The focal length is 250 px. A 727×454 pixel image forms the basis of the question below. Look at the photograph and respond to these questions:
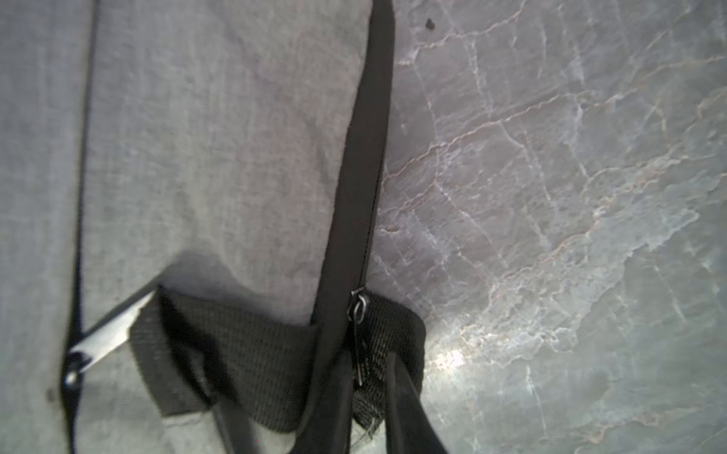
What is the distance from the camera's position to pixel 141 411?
81 millimetres

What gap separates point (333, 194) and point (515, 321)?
0.087 meters

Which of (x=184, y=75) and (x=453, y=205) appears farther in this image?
(x=453, y=205)

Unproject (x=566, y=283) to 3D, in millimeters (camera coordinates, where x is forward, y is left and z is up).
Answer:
(101, -81, -22)

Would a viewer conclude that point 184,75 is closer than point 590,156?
Yes

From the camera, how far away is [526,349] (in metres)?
0.105

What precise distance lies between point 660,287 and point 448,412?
0.316 feet

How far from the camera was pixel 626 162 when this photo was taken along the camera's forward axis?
0.309 feet

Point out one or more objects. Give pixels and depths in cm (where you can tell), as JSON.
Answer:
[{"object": "grey laptop bag", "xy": [196, 157], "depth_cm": 7.4}, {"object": "black webbing strap", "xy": [255, 354]}]

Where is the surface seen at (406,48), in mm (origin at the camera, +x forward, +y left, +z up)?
(92, -16, 60)

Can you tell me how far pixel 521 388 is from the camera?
10.7cm

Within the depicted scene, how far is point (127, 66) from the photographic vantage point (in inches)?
2.87

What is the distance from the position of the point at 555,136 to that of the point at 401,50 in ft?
0.209

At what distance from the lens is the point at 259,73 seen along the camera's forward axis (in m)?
0.074

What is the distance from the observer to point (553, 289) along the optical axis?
0.101 metres

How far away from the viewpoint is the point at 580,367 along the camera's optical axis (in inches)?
4.13

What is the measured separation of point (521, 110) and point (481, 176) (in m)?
0.026
